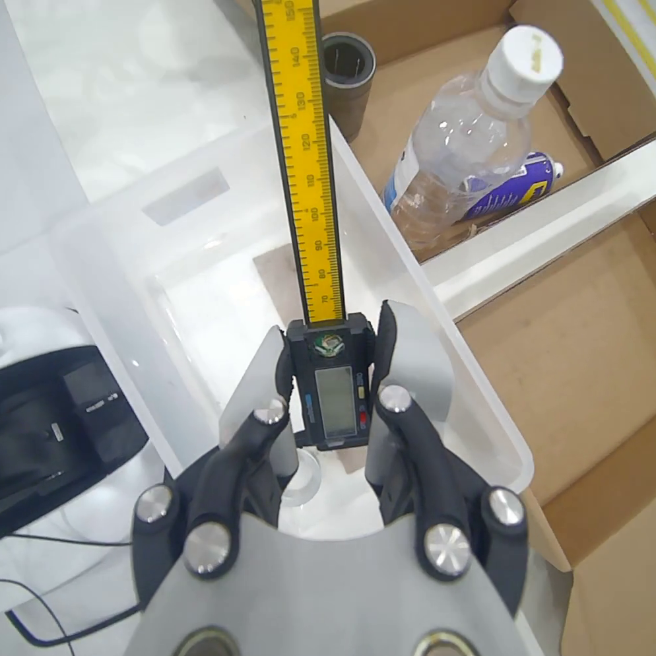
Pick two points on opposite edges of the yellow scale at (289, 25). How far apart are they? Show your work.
Real size ≈ 1.6 cm
Opposite edges: (280, 163), (330, 157)
Size in pixels = √((330 − 280)² + (163 − 157)²) = 50 px
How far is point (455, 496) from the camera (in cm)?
6.6
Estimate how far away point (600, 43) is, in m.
0.275
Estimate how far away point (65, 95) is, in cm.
28.6
